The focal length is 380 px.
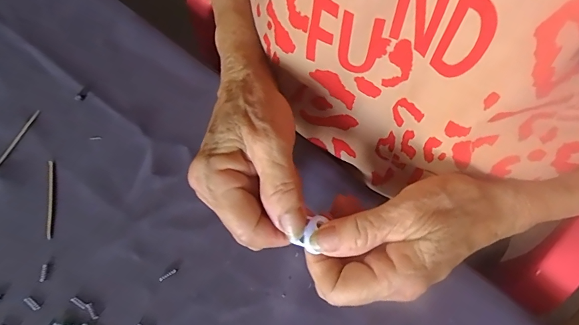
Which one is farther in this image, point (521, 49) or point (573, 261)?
point (573, 261)

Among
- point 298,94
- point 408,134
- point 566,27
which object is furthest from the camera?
point 298,94

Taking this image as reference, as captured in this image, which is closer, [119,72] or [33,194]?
[33,194]

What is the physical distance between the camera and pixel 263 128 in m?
0.210

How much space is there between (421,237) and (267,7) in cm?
15.9

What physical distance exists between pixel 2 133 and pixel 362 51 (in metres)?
0.282

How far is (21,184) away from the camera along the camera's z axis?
0.970 feet

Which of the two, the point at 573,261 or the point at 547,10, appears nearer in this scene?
the point at 547,10

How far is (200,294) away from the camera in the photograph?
0.877 ft

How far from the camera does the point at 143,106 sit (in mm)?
326

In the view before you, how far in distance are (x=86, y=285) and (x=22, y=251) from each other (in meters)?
0.053

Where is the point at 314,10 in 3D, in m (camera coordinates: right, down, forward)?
(0.014, -0.082, 0.206)

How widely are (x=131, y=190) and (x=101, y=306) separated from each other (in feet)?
0.271

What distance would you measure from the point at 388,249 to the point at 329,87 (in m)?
0.111

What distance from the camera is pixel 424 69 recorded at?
19.7cm

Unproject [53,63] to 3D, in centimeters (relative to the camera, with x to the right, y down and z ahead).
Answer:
(-20.1, -8.5, 34.1)

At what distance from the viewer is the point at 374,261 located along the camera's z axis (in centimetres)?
20.3

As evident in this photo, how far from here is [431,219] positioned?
7.63 inches

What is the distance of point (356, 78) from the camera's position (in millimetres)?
235

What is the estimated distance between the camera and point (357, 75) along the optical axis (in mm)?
232

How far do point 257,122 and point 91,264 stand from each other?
6.39 inches

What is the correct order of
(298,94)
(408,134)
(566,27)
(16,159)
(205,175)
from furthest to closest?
(16,159), (298,94), (408,134), (205,175), (566,27)

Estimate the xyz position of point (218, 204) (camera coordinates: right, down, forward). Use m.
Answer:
(-0.038, 0.023, 0.212)
